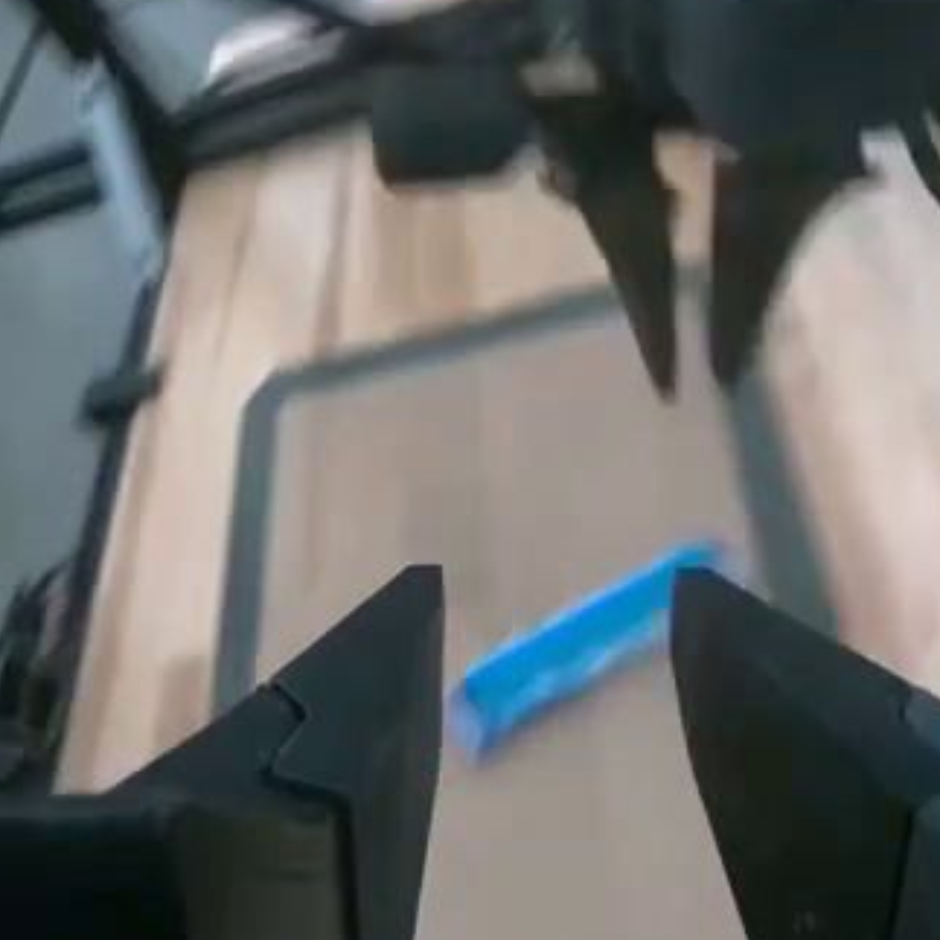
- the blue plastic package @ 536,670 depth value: 402 millimetres.
